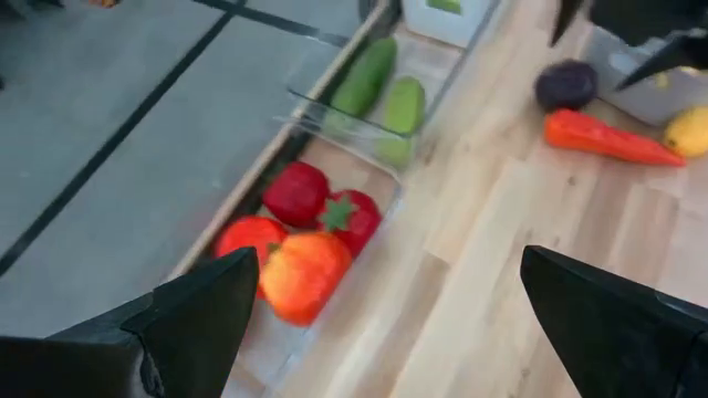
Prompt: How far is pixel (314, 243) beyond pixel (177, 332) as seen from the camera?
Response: about 0.220 m

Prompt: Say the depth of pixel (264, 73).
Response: about 1.766 m

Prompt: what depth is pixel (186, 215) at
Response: about 1.451 m

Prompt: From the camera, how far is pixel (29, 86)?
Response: about 1.914 m

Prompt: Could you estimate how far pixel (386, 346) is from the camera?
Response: about 0.346 m

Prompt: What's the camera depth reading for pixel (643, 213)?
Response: about 0.370 m

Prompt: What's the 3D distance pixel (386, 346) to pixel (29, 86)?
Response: about 2.506 m

